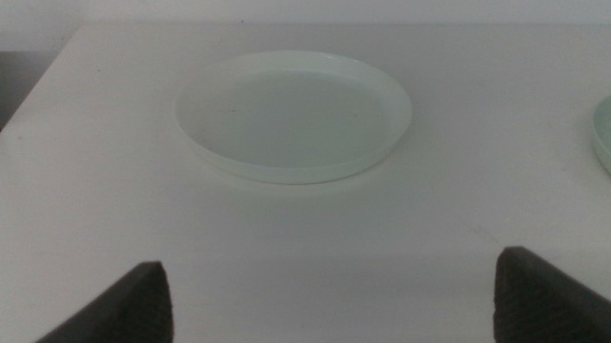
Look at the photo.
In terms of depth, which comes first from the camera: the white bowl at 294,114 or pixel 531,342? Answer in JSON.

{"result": "pixel 531,342"}

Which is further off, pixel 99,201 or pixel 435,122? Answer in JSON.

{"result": "pixel 435,122"}

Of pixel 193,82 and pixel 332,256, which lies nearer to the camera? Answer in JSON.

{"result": "pixel 332,256"}

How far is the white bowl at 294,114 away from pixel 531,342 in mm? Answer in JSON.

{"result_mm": 350}

